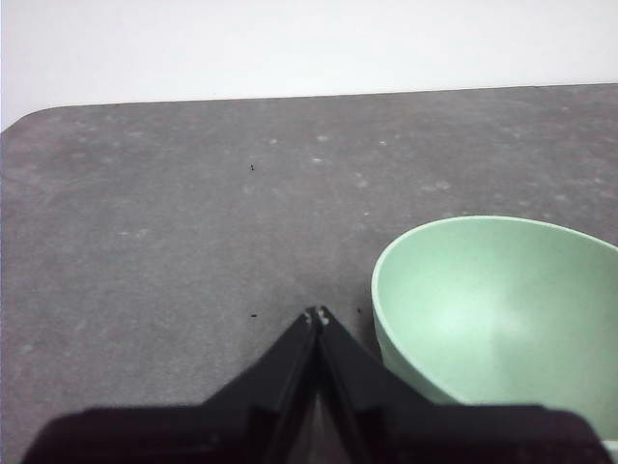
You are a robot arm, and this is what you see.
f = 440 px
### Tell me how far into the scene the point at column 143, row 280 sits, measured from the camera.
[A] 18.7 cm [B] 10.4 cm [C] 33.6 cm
[C]

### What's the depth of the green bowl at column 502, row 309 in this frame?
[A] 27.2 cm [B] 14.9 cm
[A]

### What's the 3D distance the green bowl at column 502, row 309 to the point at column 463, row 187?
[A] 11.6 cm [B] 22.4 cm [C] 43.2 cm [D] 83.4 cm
[B]

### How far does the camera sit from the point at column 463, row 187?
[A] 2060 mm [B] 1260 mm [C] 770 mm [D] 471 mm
[D]

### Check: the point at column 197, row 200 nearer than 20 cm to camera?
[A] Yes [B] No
[B]

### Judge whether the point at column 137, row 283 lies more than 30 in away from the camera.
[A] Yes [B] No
[B]

